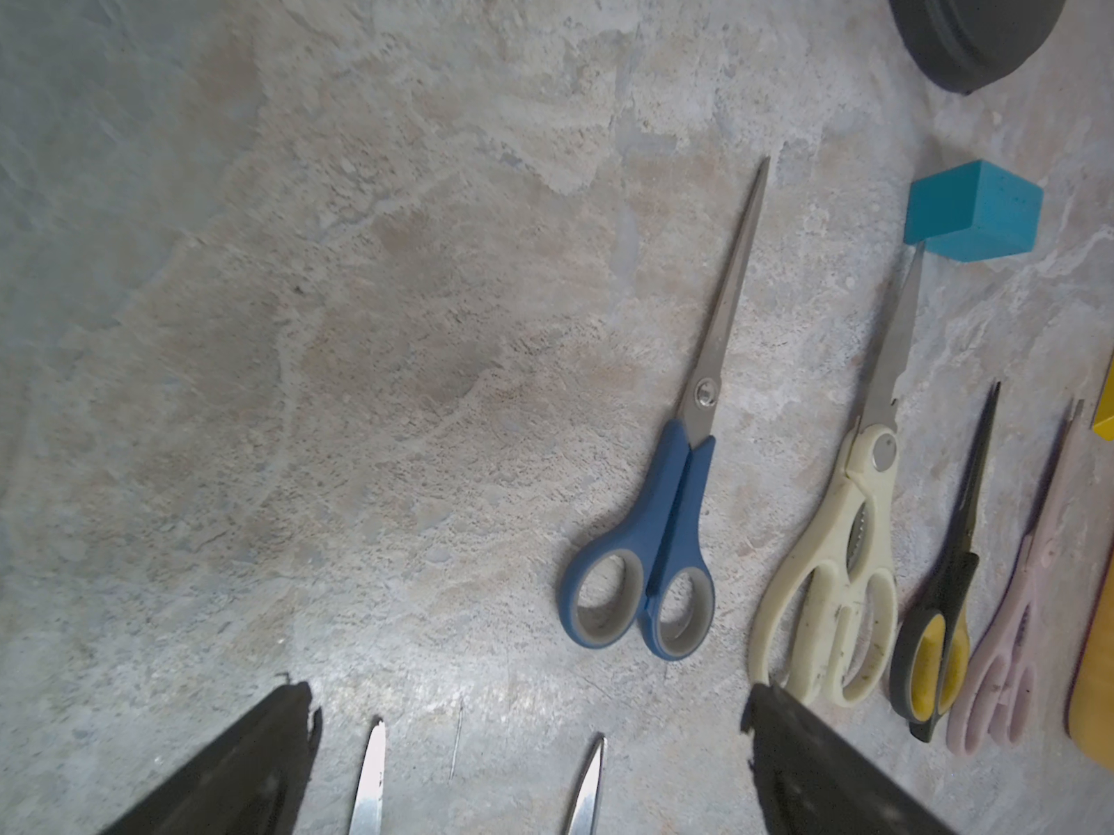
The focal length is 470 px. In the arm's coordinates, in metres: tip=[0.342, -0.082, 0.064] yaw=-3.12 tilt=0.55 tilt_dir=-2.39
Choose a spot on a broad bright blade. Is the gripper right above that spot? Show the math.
Broad bright blade: at (372, 769)
Where the gripper would land: (460, 594)
Error right in the image ~ -0.028 m
Error up in the image ~ -0.047 m
Image right, in the arm's axes = (cos(yaw), sin(yaw)) = (cos(-3.12), sin(-3.12)) = (-1.000, -0.022)
Image up, in the arm's axes = (-sin(yaw), cos(yaw)) = (0.022, -1.000)
Move = error right * image right + error up * image up = -0.028 * (-1.000, -0.022) + (-0.047) * (0.022, -1.000) = (0.027, 0.048) m
Target = tip + move = (0.342, -0.082) + (0.027, 0.048) = (0.369, -0.034) m
Length of the move = sqrt(0.027**2 + 0.048**2) = 0.055 m
Lined up (within 0.02 m)? 0.055 >= 0.02, so no
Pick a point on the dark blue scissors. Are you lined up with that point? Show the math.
Dark blue scissors: at (655, 541)
Where the gripper would land: (460, 594)
Error right in the image ~ 0.065 m
Error up in the image ~ 0.010 m
Image right, in the arm's axes = (cos(yaw), sin(yaw)) = (cos(-3.12), sin(-3.12)) = (-1.000, -0.022)
Image up, in the arm's axes = (-sin(yaw), cos(yaw)) = (0.022, -1.000)
Move = error right * image right + error up * image up = 0.065 * (-1.000, -0.022) + 0.010 * (0.022, -1.000) = (-0.065, -0.011) m
Target = tip + move = (0.342, -0.082) + (-0.065, -0.011) = (0.277, -0.093) m
Length of the move = sqrt((-0.065)**2 + (-0.011)**2) = 0.066 m
Lined up (within 0.02 m)? 0.066 >= 0.02, so no
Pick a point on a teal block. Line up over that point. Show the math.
Teal block: at (975, 207)
Where the gripper would land: (460, 594)
Error right in the image ~ 0.199 m
Error up in the image ~ 0.124 m
Image right, in the arm's axes = (cos(yaw), sin(yaw)) = (cos(-3.12), sin(-3.12)) = (-1.000, -0.022)
Image up, in the arm's axes = (-sin(yaw), cos(yaw)) = (0.022, -1.000)
Move = error right * image right + error up * image up = 0.199 * (-1.000, -0.022) + 0.124 * (0.022, -1.000) = (-0.196, -0.128) m
Target = tip + move = (0.342, -0.082) + (-0.196, -0.128) = (0.146, -0.210) m
Length of the move = sqrt((-0.196)**2 + (-0.128)**2) = 0.234 m
Lined up already (within 0.02 m)? 0.234 >= 0.02, so no
